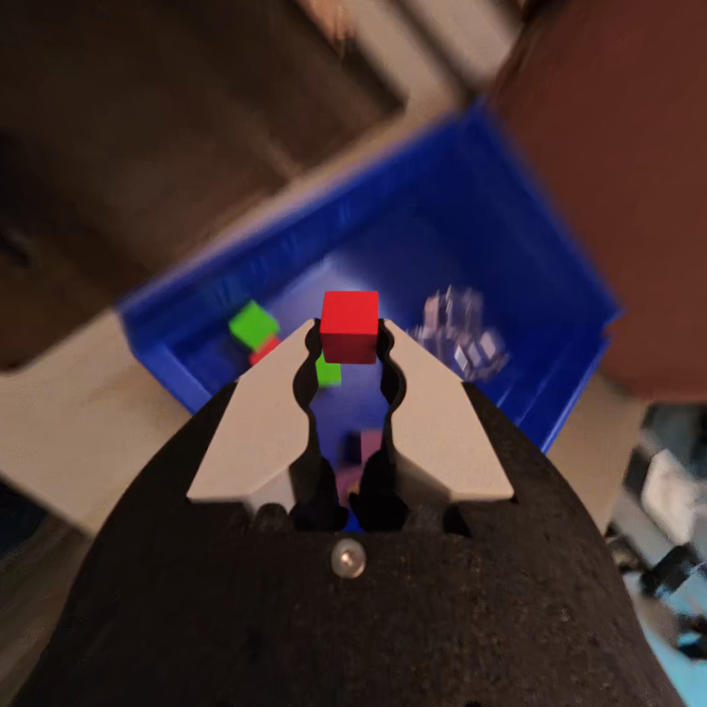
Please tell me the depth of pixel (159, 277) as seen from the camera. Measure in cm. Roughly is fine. Maybe 21 cm.
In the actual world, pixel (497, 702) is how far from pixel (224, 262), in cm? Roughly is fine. Roughly 16 cm.
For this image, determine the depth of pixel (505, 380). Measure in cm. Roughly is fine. Pixel (505, 380) sits about 27 cm away.
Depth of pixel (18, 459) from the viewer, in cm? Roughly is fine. I'd estimate 17 cm.
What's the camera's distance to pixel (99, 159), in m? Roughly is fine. Estimated at 0.21 m.
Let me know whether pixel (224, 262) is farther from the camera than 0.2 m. no
